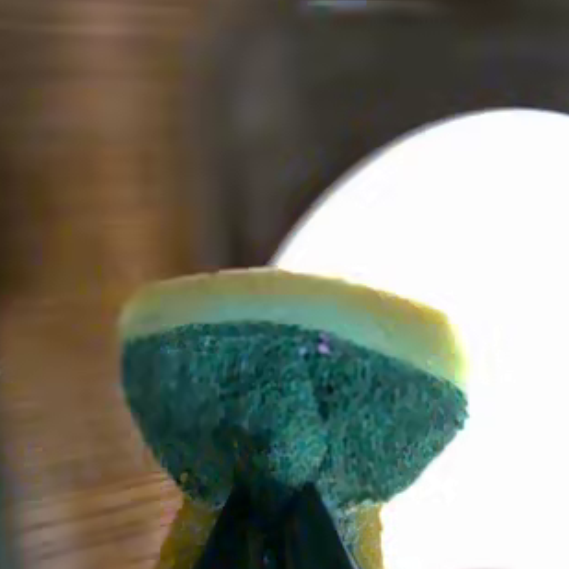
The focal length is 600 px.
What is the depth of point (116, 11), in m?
0.167
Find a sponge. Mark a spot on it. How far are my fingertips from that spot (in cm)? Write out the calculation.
Where the fingertips would meet: pixel (273, 514), depth ≈ 9.5 cm
Sponge: pixel (291, 369), depth ≈ 8.4 cm
Forward = object depth - fingertip depth = 8.4 - 9.5 = -1.1 cm
Right of the fingertips ≈ 0.3 cm
Down from the fingertips ≈ -2.4 cm
Total distance = √(forward² + right² + down²) = √((-1.1)² + 0.3² + (-2.4)²) = 2.7 cm
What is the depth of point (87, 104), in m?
0.170
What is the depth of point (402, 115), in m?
0.195
